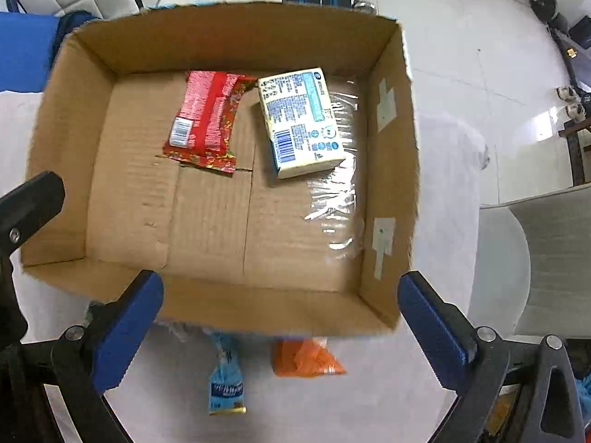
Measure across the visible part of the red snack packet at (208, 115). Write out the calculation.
Actual size ~ 10.2 cm
Opposite edges: (196, 168), (220, 71)
Apparent size = sqrt((220 - 196)**2 + (168 - 71)**2) = 100 px
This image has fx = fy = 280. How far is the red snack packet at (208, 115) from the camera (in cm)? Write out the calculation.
Distance from the camera = focal length * actual size / apparent size = 280 * 10.2 / 100 = 28.6 cm
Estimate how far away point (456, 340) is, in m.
0.060
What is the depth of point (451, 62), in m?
1.074
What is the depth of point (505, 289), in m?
0.513
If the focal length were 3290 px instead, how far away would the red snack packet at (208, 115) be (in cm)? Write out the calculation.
Distance from the camera = focal length * actual size / apparent size = 3290 * 10.2 / 100 = 335.6 cm
